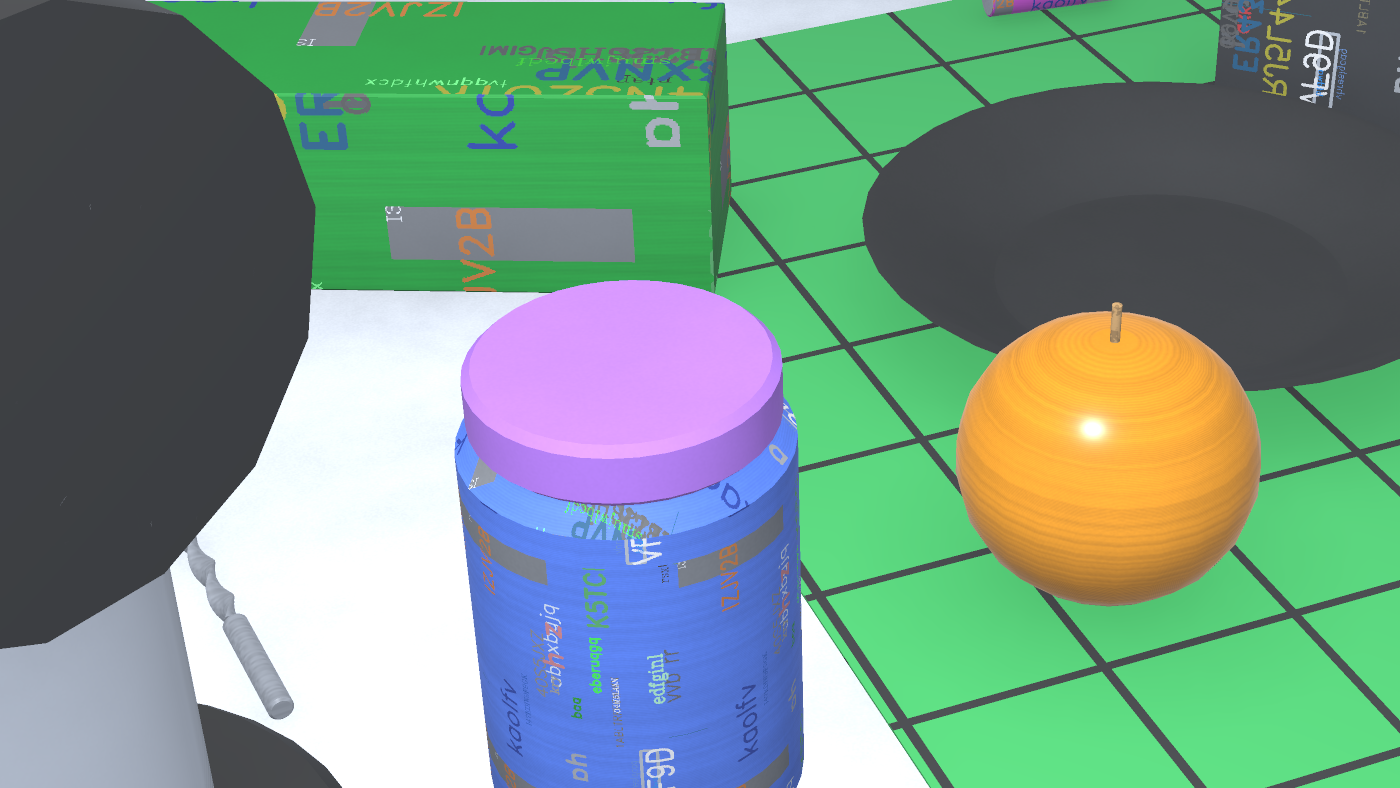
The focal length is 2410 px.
need distance the plate at pixel (1155, 223) to the box at pixel (497, 137)
Use inches. Answer in a sentence. The plate at pixel (1155, 223) and the box at pixel (497, 137) are 8 in apart.
How much distance separates the camera from the plate at pixel (1155, 223), in inches? Answer in a sentence. The distance from the camera to the plate at pixel (1155, 223) is 30 in.
Does the box at pixel (497, 137) lie beyond 66 in of the camera? nope
